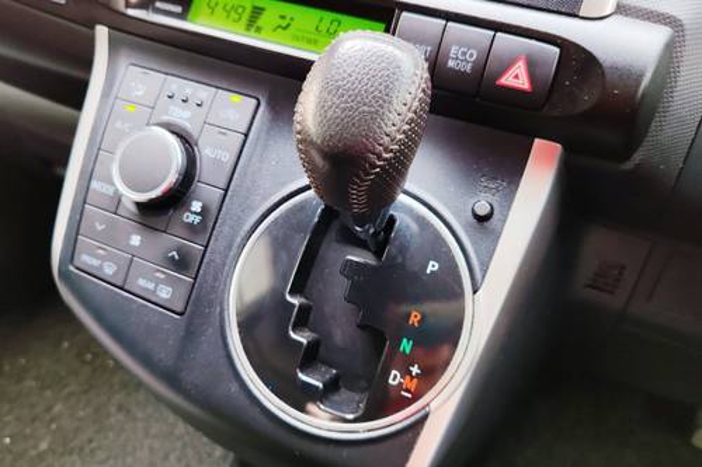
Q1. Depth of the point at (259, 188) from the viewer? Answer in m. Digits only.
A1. 0.702

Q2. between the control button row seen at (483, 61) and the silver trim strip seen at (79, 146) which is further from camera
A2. silver trim strip

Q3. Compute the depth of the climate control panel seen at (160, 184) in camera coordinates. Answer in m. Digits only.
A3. 0.699

